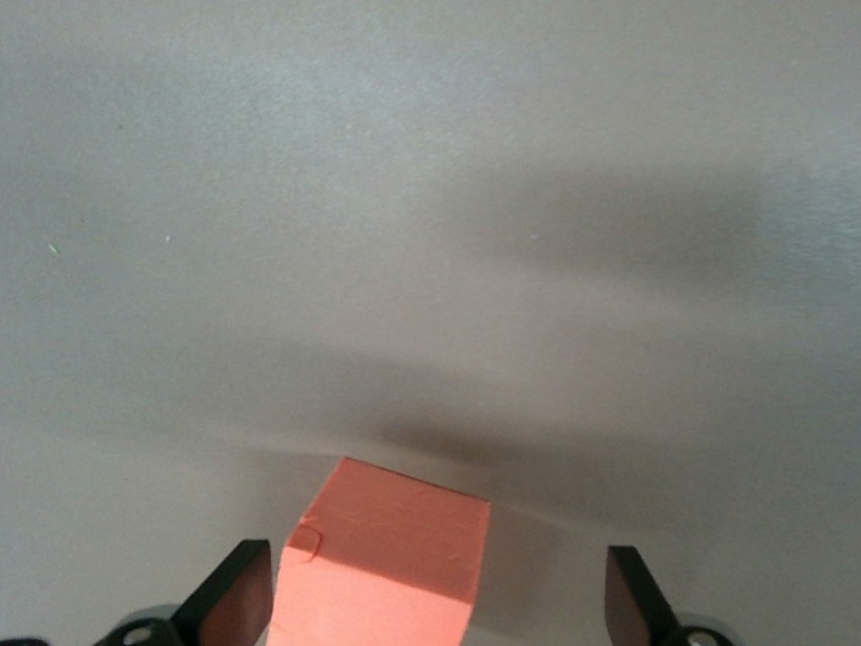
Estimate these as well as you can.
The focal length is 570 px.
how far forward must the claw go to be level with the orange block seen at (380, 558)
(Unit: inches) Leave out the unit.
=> 0.7
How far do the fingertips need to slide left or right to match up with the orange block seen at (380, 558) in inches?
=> left by 0.8
